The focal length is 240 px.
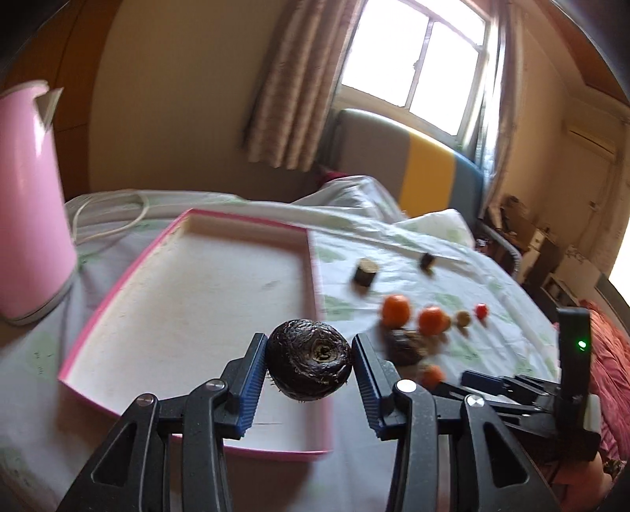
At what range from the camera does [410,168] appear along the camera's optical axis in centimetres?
112.1

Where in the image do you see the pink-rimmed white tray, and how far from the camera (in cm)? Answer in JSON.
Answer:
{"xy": [197, 292], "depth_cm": 23.2}

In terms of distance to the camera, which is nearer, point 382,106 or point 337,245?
point 337,245

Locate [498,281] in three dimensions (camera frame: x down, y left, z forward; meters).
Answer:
(0.015, -0.494, 0.494)

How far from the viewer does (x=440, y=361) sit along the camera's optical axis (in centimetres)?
24.2

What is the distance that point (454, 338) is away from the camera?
284 millimetres

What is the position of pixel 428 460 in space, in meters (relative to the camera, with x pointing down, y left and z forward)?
(0.046, -0.029, 0.041)

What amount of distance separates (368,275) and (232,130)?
1.13 meters

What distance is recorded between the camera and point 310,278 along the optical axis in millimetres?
273

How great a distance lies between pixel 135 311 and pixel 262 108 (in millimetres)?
1038

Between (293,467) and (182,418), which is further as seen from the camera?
(293,467)

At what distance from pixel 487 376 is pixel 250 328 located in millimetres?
246

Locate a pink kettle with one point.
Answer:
[27, 196]

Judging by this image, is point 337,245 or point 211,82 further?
point 211,82

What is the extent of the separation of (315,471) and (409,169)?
4.339 feet

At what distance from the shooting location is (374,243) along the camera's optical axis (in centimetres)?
45.6

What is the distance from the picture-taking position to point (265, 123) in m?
0.92

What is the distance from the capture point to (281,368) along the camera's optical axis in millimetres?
100

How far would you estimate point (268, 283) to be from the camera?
10.72 inches
